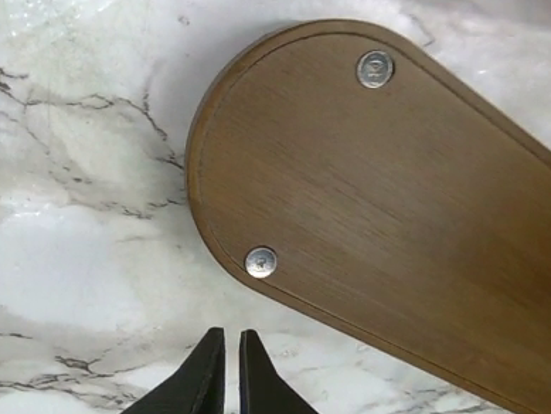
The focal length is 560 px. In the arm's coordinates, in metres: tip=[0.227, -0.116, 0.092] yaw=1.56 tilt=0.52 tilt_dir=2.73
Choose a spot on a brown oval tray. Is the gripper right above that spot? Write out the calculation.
Brown oval tray: at (428, 231)
Spot straight below the gripper: (197, 239)
Offset right in the picture ≈ 0.087 m
Offset up in the picture ≈ 0.006 m
Picture right, in the arm's axes = (cos(yaw), sin(yaw)) = (cos(1.56), sin(1.56)) = (0.011, 1.000)
Picture up, in the arm's axes = (-sin(yaw), cos(yaw)) = (-1.000, 0.011)
Move = offset right × picture right + offset up × picture up = 0.087 × (0.011, 1.000) + 0.006 × (-1.000, 0.011) = (-0.005, 0.087) m
New position = tip + move = (0.227, -0.116) + (-0.005, 0.087) = (0.222, -0.029) m
Length of the move = √((-0.005)² + 0.087²) = 0.087 m
Lined up (within 0.02 m)? 0.087 ≥ 0.02, so no
